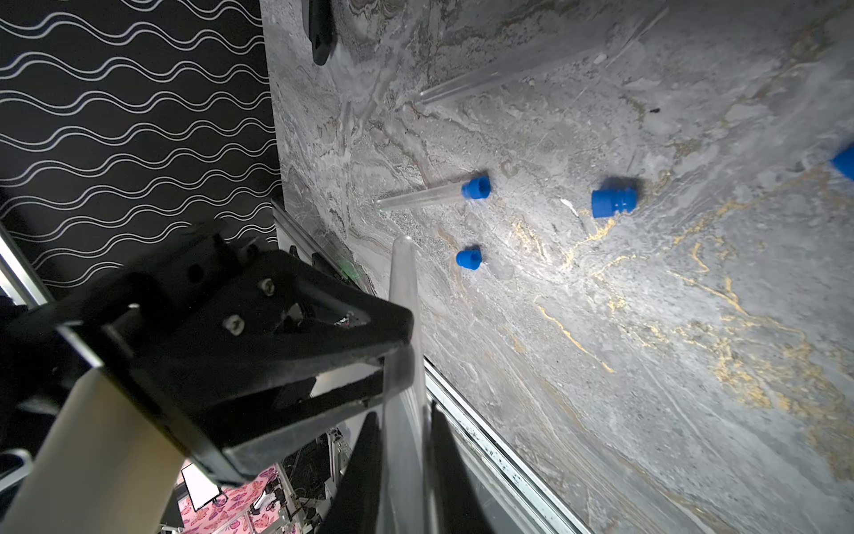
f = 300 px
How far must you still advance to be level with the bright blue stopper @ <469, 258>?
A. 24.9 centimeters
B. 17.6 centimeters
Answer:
B
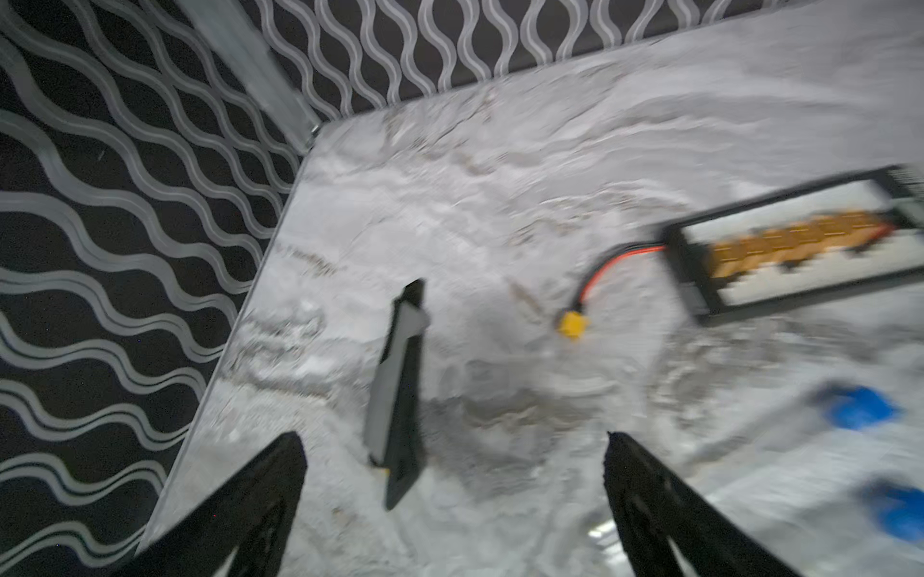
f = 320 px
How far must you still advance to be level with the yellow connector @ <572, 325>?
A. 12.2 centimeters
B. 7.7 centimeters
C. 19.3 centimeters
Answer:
A
